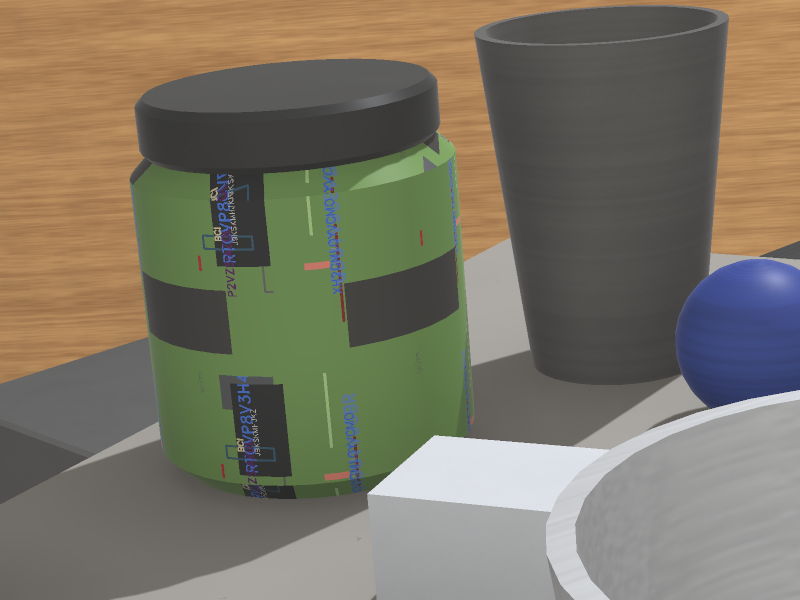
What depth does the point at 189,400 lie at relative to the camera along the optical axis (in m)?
0.48

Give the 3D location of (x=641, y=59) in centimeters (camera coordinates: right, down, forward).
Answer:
(6.4, -6.3, 50.7)

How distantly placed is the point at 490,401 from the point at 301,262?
0.10 m

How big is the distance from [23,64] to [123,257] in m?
0.31

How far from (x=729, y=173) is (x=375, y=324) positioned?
2303 mm

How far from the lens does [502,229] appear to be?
2760 mm

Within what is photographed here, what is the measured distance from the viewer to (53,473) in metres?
1.77

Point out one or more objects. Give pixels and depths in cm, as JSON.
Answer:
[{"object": "cup", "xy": [607, 177], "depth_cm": 51.8}, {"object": "ball", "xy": [741, 333], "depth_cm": 48.1}]

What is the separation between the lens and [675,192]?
52.4 centimetres

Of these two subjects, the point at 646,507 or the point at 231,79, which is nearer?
the point at 646,507

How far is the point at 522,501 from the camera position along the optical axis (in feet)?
1.27

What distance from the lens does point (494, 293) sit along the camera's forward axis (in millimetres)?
640

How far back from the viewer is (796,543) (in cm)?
22.9

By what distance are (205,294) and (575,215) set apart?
0.12 meters

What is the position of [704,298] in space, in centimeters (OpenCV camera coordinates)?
(7.8, 0.0, 49.1)

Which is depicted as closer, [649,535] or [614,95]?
[649,535]

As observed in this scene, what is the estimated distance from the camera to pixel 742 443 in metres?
0.23

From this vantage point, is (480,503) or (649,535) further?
(480,503)
